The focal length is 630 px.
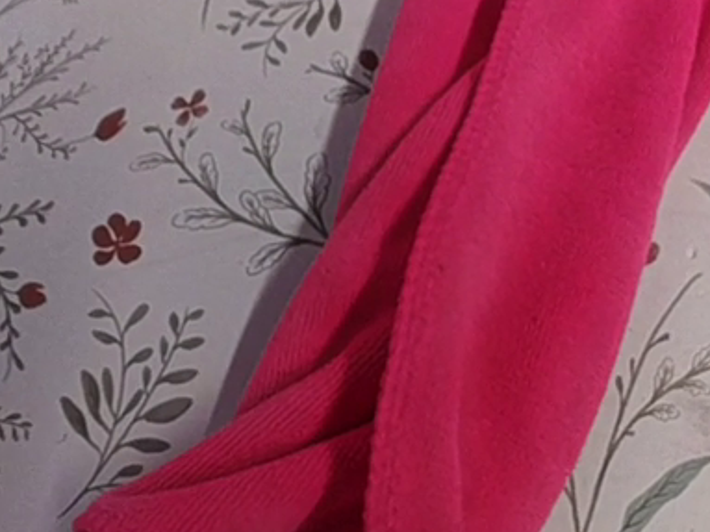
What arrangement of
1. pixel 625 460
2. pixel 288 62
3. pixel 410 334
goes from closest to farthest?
1. pixel 410 334
2. pixel 625 460
3. pixel 288 62

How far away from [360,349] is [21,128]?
0.462 ft

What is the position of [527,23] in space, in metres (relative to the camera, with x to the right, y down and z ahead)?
(0.045, -0.066, 0.158)

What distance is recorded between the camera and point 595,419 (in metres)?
0.147

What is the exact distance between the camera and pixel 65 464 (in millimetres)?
155

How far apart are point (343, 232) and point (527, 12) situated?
0.264ft

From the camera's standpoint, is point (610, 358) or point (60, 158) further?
point (60, 158)

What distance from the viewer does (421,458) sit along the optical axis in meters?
0.113

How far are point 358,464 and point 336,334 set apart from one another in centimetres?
3.0

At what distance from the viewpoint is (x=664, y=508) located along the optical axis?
0.452 ft

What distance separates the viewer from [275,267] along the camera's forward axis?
16.6 centimetres

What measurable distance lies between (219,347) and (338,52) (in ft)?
0.308

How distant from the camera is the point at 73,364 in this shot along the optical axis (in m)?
0.163

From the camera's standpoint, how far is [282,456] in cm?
12.4

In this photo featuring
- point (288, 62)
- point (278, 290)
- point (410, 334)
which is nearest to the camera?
point (410, 334)

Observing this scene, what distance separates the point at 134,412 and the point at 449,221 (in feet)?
0.312

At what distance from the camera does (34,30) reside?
0.665ft

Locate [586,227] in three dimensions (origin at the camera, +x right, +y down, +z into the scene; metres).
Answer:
(0.055, -0.010, 0.143)

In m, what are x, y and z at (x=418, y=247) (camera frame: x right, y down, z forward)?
(0.013, -0.004, 0.130)

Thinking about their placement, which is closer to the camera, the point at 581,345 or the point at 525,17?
the point at 581,345

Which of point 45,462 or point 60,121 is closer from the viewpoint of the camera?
point 45,462

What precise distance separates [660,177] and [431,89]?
0.211 feet

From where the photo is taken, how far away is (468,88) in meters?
0.153
